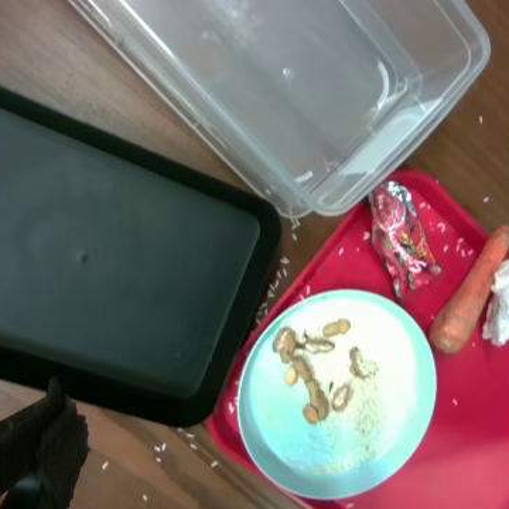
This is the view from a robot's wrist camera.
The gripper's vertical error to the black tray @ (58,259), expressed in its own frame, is 84 mm down.
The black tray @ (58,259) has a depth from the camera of 348 mm.
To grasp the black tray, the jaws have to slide left.
